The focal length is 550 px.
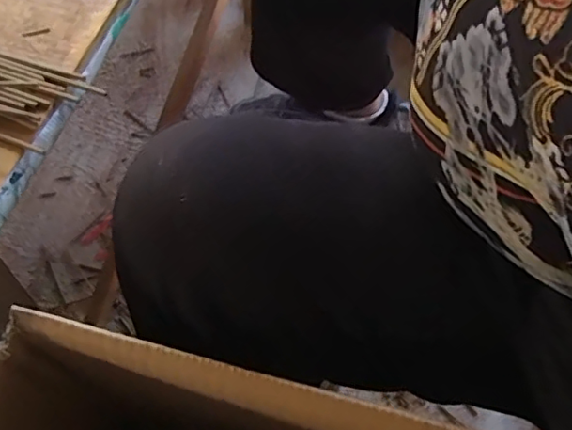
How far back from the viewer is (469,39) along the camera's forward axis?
0.717ft

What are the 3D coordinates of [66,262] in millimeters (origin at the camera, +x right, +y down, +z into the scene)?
(-297, 63, 707)

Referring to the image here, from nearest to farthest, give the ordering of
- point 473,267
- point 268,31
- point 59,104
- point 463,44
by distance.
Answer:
point 463,44
point 473,267
point 59,104
point 268,31

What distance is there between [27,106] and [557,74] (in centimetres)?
25.9

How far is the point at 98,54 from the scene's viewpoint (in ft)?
1.07

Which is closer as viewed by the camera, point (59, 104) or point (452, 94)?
point (452, 94)

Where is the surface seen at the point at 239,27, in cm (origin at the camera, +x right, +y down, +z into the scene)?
(-8.4, -31.8, 94.1)

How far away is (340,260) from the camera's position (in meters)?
0.29

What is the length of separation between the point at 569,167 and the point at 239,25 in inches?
33.49

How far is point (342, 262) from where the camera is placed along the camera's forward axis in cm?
29.0

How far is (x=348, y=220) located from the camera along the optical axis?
0.961 ft

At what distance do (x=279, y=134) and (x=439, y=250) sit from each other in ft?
0.34

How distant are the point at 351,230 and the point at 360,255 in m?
0.01

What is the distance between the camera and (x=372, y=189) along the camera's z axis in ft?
0.96

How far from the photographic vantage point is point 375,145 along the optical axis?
0.30 meters

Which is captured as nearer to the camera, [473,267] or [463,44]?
[463,44]

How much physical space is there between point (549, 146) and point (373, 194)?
12.8 cm

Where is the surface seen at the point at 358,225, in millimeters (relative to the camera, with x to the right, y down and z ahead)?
(36, 6, 292)

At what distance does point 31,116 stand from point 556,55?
25.4 cm

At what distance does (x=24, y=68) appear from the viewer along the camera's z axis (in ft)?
1.02

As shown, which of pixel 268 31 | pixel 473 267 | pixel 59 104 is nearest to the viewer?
pixel 473 267

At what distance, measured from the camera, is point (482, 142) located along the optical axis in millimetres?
217

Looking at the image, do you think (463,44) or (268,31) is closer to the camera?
(463,44)
